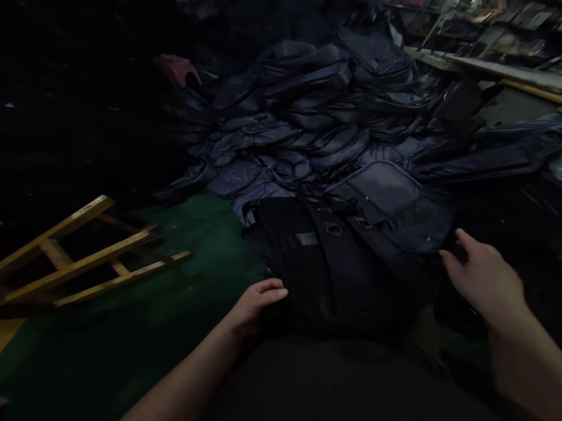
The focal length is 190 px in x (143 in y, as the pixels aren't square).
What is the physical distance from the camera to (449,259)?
0.27 meters

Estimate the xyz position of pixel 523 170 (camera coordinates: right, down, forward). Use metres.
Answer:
(0.865, -0.189, 0.572)

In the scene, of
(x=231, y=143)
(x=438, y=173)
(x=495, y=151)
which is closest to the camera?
(x=495, y=151)

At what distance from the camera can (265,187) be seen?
1025 mm

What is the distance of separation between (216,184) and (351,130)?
893 millimetres

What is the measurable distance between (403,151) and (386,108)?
327mm

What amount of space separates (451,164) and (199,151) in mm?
1466

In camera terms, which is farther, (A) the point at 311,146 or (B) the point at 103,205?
(A) the point at 311,146

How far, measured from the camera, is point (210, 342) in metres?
0.27

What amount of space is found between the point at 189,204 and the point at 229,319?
3.340ft

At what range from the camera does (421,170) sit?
0.86 meters

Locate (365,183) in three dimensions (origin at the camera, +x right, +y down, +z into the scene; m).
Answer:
(0.410, -0.174, 0.855)

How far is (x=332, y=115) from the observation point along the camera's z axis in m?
0.98

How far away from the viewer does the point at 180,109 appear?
1290 millimetres

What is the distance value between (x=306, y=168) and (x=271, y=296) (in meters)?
0.93

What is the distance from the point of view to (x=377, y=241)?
1.233ft

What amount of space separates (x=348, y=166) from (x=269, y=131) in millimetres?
529

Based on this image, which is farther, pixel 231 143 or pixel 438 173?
pixel 231 143

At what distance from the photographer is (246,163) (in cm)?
121.1

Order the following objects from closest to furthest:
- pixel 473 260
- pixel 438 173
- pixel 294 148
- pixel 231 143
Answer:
pixel 473 260 → pixel 438 173 → pixel 294 148 → pixel 231 143

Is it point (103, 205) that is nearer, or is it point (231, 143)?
point (103, 205)

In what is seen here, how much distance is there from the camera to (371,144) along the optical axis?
3.563 feet

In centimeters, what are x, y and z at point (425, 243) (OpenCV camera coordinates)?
(79.5, 23.8, 93.3)
